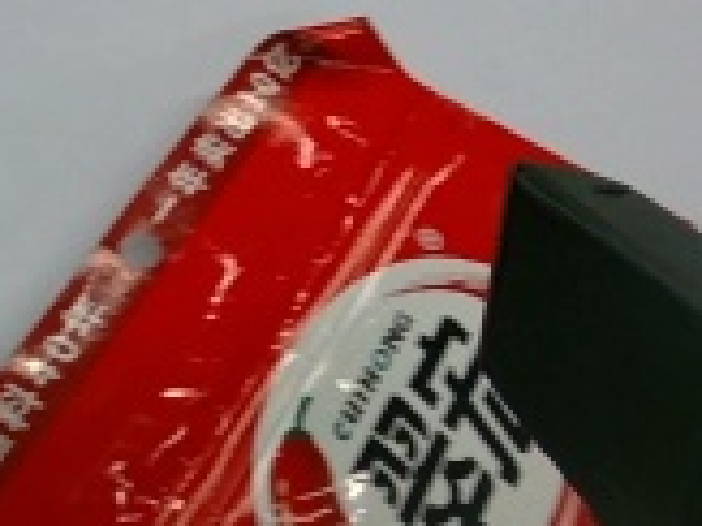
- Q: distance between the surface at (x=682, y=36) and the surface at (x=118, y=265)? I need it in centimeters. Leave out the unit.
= 16.6
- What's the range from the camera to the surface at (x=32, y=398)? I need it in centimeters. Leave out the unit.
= 15.3
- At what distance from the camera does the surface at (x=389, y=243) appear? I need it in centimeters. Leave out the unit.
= 19.6
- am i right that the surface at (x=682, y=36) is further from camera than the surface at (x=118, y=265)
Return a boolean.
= true
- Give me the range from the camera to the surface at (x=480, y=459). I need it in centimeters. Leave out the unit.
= 17.9
